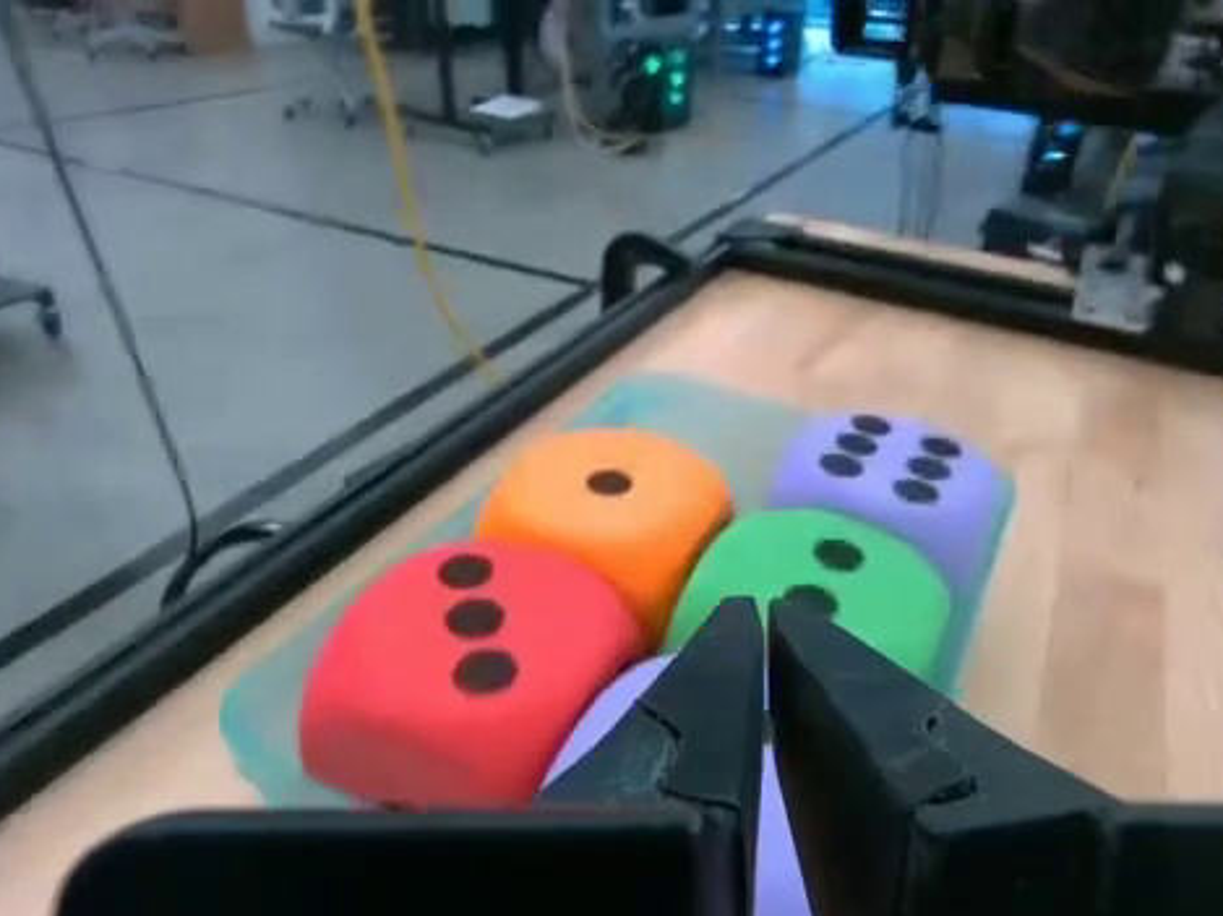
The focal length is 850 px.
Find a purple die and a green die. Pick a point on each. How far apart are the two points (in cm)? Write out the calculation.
Purple die: at (877, 468), depth ≈ 32.3 cm
Green die: at (801, 557), depth ≈ 27.8 cm
Offset in the image plane ≈ 4.6 cm
Depth offset = 32.3 - 27.8 = 4.5 cm
Total distance = sqrt(offset in the image plane^2 + depth offset^2) = sqrt(4.6^2 + 4.5^2) = 6.4 cm
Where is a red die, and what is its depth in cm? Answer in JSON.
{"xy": [488, 635], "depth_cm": 24.4}
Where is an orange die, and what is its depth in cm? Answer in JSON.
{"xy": [611, 497], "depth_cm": 30.2}
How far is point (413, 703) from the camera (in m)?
0.224
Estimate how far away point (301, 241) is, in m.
3.194
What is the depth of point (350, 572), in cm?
38.0
